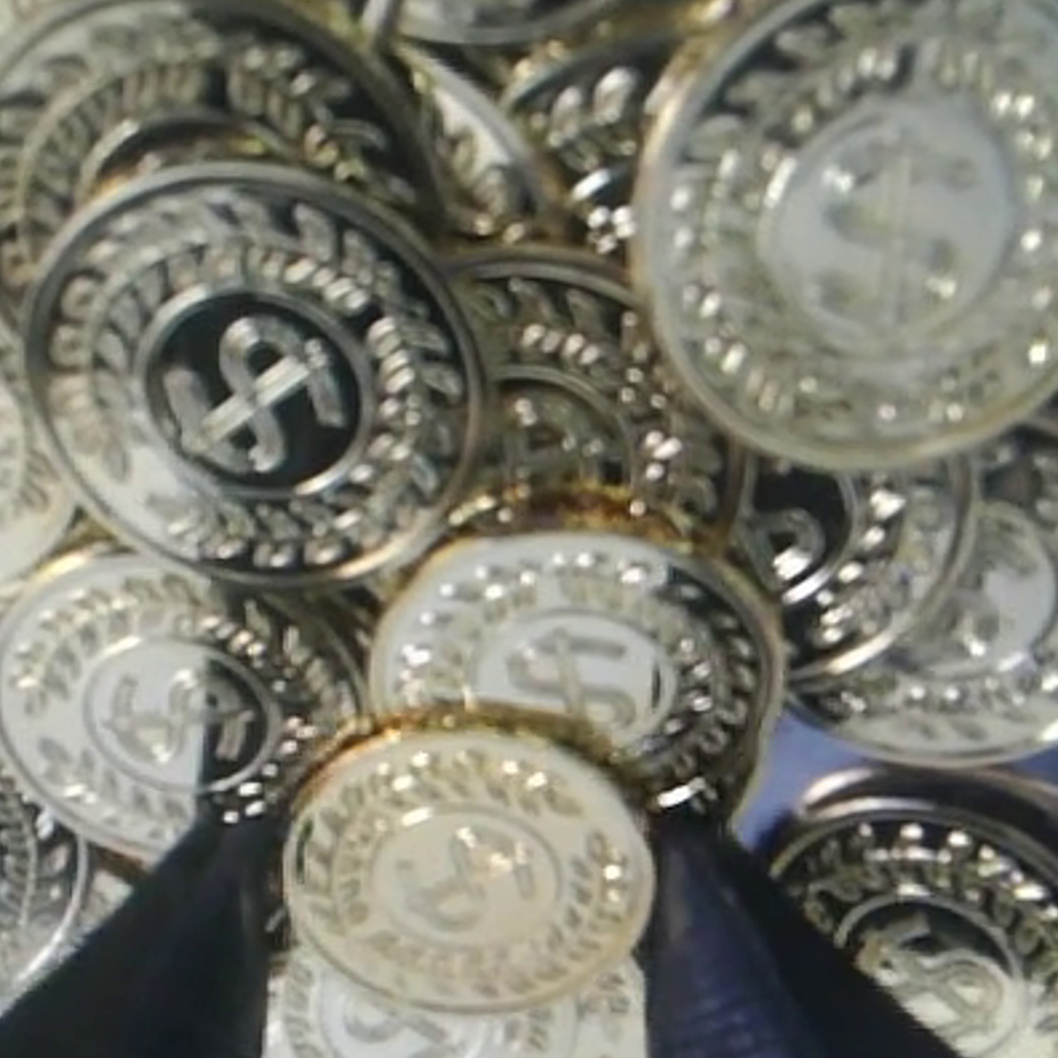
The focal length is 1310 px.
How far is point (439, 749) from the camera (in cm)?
11.0
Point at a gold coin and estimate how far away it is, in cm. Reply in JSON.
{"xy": [466, 864], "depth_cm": 11.5}
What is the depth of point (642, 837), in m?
0.112
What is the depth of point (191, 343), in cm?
9.6
